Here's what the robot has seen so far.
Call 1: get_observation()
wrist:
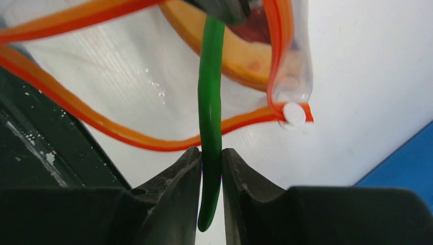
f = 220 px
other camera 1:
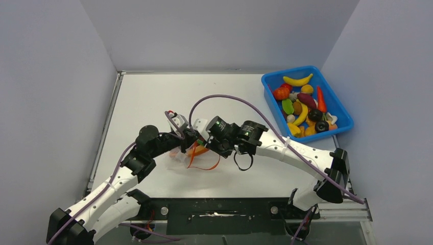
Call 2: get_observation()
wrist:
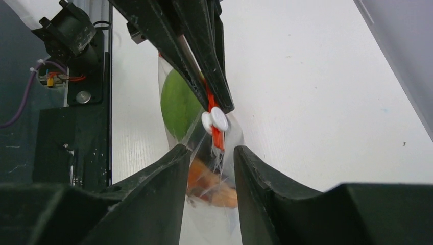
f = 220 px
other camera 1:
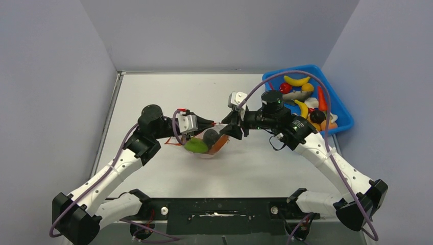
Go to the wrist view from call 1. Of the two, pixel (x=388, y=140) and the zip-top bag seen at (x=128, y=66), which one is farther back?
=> That would be pixel (x=388, y=140).
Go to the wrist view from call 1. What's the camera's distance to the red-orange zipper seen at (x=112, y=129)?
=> It's roughly 30.2cm from the lens.
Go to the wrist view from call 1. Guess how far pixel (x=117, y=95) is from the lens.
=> Approximately 29.1cm.
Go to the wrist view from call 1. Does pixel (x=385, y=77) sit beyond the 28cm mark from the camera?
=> yes
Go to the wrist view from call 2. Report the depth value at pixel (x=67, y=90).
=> Roughly 46.9cm.
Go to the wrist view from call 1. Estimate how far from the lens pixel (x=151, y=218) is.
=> I'd estimate 4.8cm.
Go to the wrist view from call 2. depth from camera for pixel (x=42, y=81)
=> 47.7cm from the camera.
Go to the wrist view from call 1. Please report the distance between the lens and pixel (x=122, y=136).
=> Maybe 30.8cm.
